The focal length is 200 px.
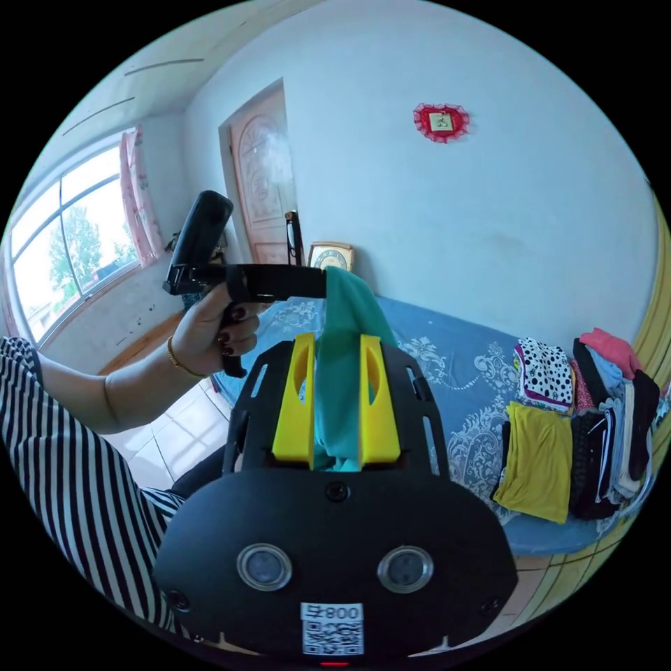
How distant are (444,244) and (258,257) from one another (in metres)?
2.127

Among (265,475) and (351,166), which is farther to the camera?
(351,166)

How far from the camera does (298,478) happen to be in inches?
1.86

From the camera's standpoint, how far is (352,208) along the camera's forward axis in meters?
1.157

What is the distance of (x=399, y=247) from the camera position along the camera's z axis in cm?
114.7

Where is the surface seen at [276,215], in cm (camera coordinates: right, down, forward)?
(-62.2, -124.5, 167.8)

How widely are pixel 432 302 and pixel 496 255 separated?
52.4 centimetres

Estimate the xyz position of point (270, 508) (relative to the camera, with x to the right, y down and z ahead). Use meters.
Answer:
(-0.018, 0.045, 0.039)

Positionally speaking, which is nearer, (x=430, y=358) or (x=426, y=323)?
(x=430, y=358)

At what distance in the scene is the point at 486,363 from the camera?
0.829 metres

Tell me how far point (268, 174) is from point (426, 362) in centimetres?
211.3

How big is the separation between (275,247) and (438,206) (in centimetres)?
167.9

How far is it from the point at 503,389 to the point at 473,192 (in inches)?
39.19

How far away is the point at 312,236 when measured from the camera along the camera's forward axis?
148.2 cm

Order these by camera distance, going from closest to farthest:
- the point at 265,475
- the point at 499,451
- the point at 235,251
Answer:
the point at 265,475 → the point at 499,451 → the point at 235,251

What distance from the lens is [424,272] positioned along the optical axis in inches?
44.87

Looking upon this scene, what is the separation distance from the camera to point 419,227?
0.993 m

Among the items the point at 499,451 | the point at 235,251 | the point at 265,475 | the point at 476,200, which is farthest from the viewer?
the point at 235,251

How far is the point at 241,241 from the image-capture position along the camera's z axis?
214.4 centimetres

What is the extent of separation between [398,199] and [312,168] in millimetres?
710

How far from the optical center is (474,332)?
1021mm

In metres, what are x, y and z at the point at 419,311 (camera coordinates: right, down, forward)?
(0.541, -0.191, 1.231)

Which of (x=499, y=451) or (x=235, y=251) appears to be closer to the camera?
(x=499, y=451)
